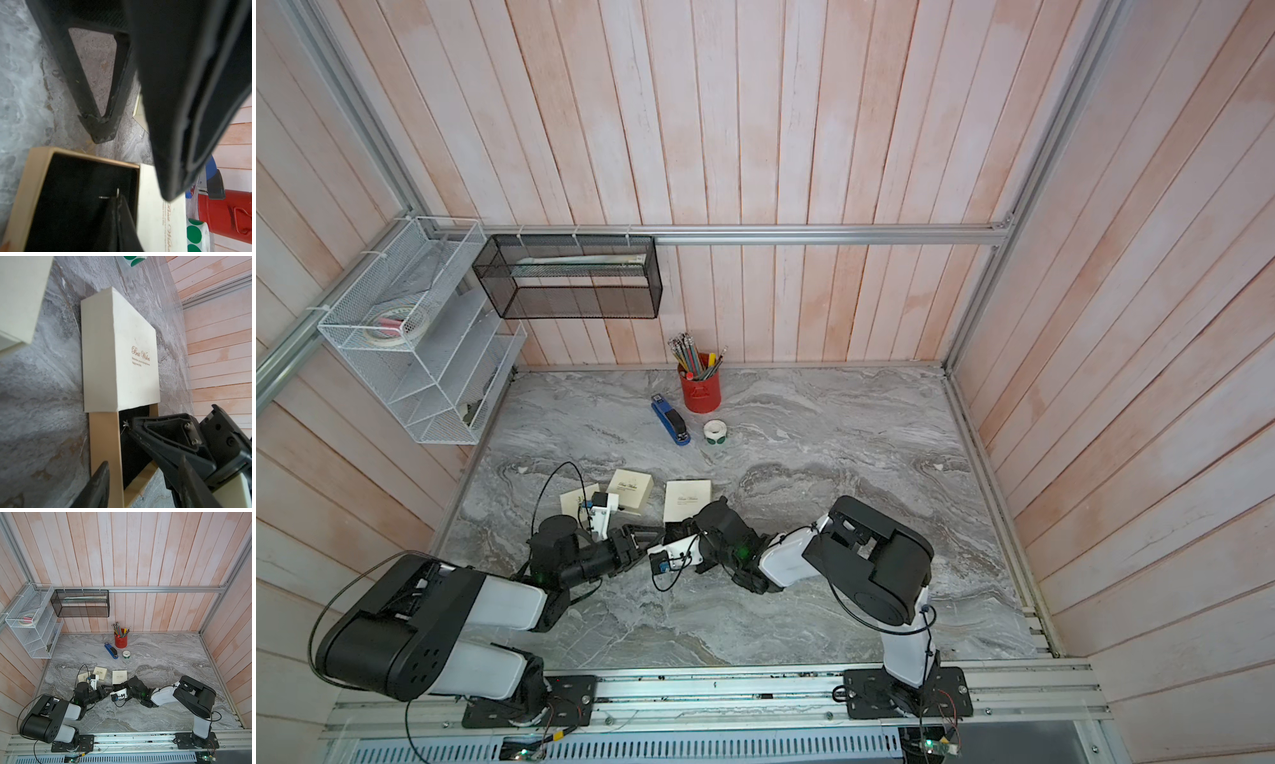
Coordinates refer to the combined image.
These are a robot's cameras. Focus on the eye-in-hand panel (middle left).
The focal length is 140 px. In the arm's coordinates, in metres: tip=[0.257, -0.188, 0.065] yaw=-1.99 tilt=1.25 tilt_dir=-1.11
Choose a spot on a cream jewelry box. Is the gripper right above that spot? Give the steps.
Cream jewelry box: at (118, 328)
Spot straight below the gripper: (94, 460)
Gap right in the picture ≈ -0.020 m (measured parallel to the ground, though from here the point appears right of the landing spot)
Gap up in the picture ≈ 0.095 m
Picture right, in the arm's axes = (cos(yaw), sin(yaw)) = (cos(-1.99), sin(-1.99)) = (-0.407, -0.913)
Picture up, in the arm's axes = (-sin(yaw), cos(yaw)) = (0.913, -0.407)
Move = gap right × picture right + gap up × picture up = -0.020 × (-0.407, -0.913) + 0.095 × (0.913, -0.407) = (0.095, -0.020) m
New position = tip + move = (0.257, -0.188) + (0.095, -0.020) = (0.352, -0.208) m
Length of the move = √(0.095² + (-0.020)²) = 0.097 m
Lined up (within 0.02 m)? 0.097 ≥ 0.02, so no
